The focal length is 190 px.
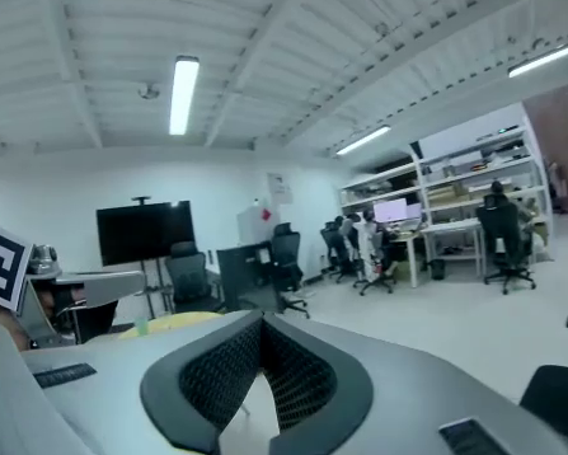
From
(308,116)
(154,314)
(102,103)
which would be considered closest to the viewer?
(102,103)

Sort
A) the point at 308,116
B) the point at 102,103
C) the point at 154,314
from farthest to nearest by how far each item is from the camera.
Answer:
the point at 308,116
the point at 154,314
the point at 102,103

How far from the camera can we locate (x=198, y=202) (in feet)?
14.49

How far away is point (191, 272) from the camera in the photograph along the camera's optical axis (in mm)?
3144

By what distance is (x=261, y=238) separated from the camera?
4.36 m

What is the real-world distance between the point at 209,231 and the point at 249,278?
2.72 meters

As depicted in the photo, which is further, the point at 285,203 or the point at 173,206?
the point at 285,203

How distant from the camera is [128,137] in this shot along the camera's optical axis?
3.51 m

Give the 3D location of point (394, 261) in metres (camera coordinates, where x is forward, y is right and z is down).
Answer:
(4.338, 2.649, 0.814)

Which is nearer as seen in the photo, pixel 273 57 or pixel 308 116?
pixel 273 57

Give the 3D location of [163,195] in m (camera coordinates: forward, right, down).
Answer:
(3.948, -2.847, -0.757)

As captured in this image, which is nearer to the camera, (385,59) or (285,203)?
(385,59)

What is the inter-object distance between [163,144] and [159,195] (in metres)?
1.43

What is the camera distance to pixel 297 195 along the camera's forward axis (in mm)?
6001

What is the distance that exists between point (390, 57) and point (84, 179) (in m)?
7.12

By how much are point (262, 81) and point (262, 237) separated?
3336 millimetres

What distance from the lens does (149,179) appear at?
379.6cm

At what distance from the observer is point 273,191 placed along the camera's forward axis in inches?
216.94

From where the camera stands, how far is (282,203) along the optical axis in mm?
5614

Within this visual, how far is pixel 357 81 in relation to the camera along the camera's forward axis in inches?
139.92

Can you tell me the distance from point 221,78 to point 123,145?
117.62 inches

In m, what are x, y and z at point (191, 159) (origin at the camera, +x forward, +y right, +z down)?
(4.460, -2.410, -1.790)

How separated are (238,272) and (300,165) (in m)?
5.01
